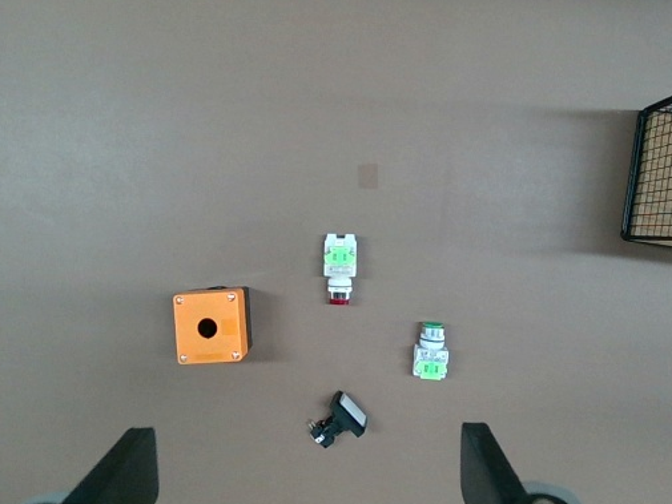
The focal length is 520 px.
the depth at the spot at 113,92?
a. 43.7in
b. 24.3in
b
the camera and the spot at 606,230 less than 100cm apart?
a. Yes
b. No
a
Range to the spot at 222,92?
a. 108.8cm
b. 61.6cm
b
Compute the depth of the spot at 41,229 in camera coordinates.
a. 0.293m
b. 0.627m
b
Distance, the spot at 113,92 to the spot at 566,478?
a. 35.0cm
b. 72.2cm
b
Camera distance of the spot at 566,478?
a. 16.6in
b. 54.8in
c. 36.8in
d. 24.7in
d
